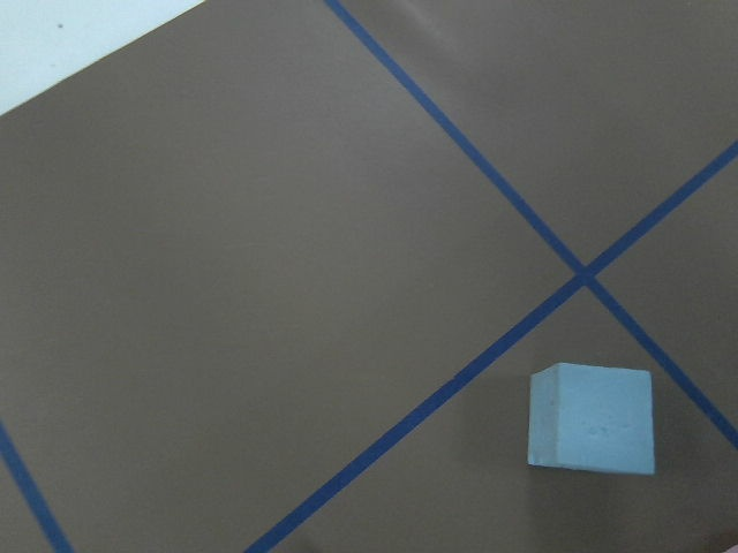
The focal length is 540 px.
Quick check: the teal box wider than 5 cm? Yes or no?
yes
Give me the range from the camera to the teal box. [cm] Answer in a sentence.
The teal box lies at roughly 32.5 cm from the camera.
